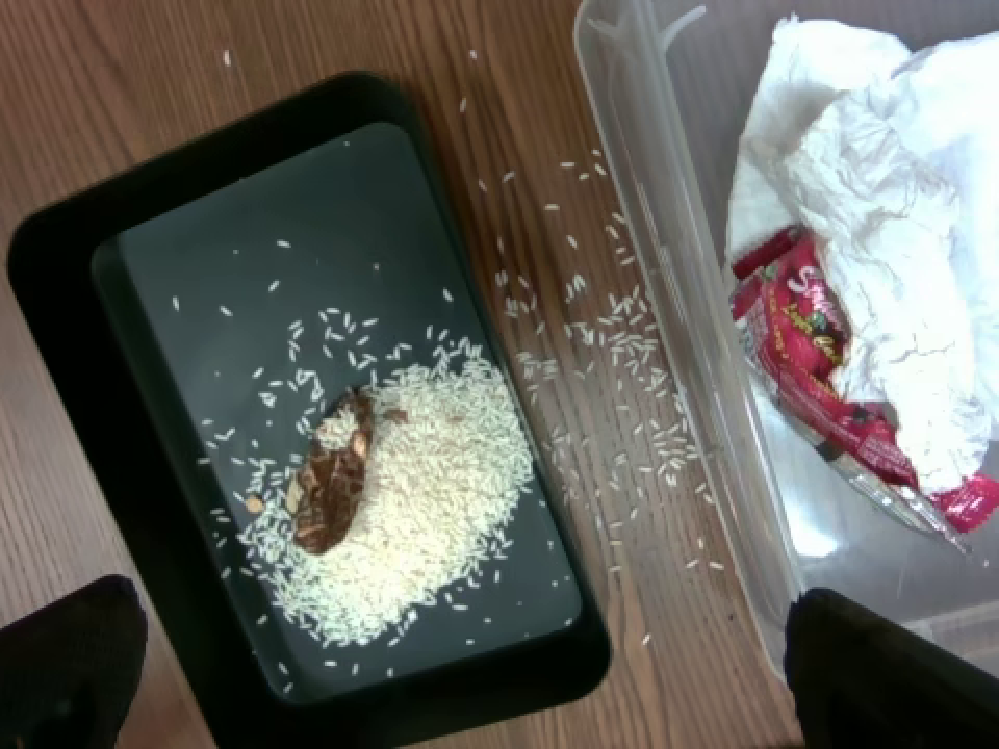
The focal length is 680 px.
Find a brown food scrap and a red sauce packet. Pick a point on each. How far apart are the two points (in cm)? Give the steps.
Brown food scrap: at (329, 479), depth ≈ 29.4 cm
Red sauce packet: at (787, 313), depth ≈ 26.3 cm
Offset across the image ≈ 19.7 cm
Depth offset = 29.4 − 26.3 = 3.1 cm
Distance = √(offset across the image² + depth offset²) = √(19.7² + 3.1²) = 19.9 cm
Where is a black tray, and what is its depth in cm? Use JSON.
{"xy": [213, 200], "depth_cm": 30.3}
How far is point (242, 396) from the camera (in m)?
0.317
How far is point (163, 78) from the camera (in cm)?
29.9
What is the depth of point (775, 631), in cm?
31.0
